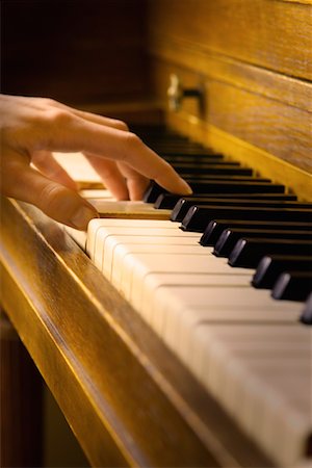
Operator: Estimate the true distance between the metal hardware at (180, 93) and the black piano key at (175, 198). In m, please. Answer in a sentence.
Robot: The distance separating the metal hardware at (180, 93) and the black piano key at (175, 198) is roughly 0.253 m.
Operator: need distance the spot at (45, 251) to the spot at (7, 83)
In m, please. Answer in a sentence.
Robot: Measured point to point, the spot at (45, 251) and the spot at (7, 83) are 0.443 m apart.
Operator: What's the distance to the metal hardware at (180, 93) from the camera position (m)? Answer in a sentence.
Robot: The z-distance from the camera to the metal hardware at (180, 93) is 1.035 m.
Operator: Depth to the black piano key at (175, 198), please. In m, please. Answer in a sentence.
Robot: The black piano key at (175, 198) lies at roughly 0.795 m from the camera.
Operator: Between the spot at (189, 61) and the spot at (133, 143), what's the distance (m)? Answer in a sentence.
Robot: The distance from the spot at (189, 61) to the spot at (133, 143) is 0.280 m.
